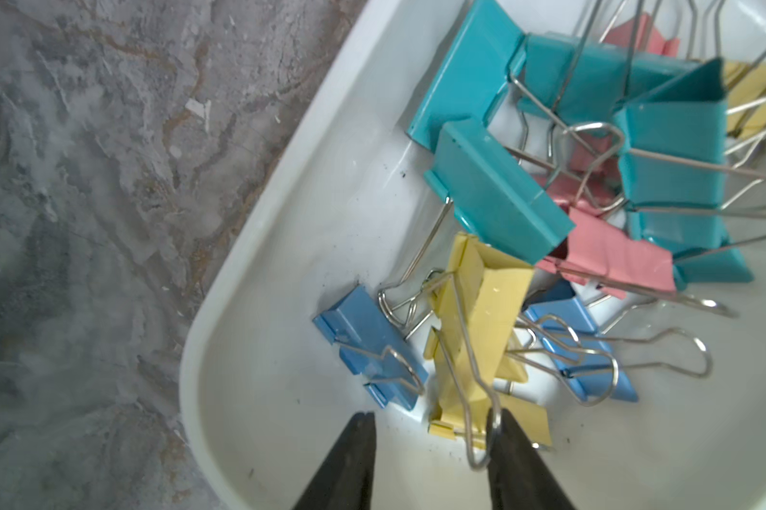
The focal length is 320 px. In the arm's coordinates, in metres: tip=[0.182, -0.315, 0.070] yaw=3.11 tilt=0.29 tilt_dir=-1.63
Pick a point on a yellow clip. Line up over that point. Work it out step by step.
Yellow clip: at (481, 322)
Spot straight below the gripper: (430, 350)
Error right in the image ≈ 0.017 m
Error up in the image ≈ 0.023 m
Image right, in the arm's axes = (cos(yaw), sin(yaw)) = (cos(3.11), sin(3.11)) = (-1.000, 0.032)
Image up, in the arm's axes = (-sin(yaw), cos(yaw)) = (-0.032, -1.000)
Move = error right × image right + error up × image up = 0.017 × (-1.000, 0.032) + 0.023 × (-0.032, -1.000) = (-0.018, -0.022) m
Goal = tip + move = (0.182, -0.315) + (-0.018, -0.022) = (0.164, -0.337) m
Distance to move = √((-0.018)² + (-0.022)²) = 0.028 m
Already lined up (within 0.02 m)? 0.028 ≥ 0.02, so no
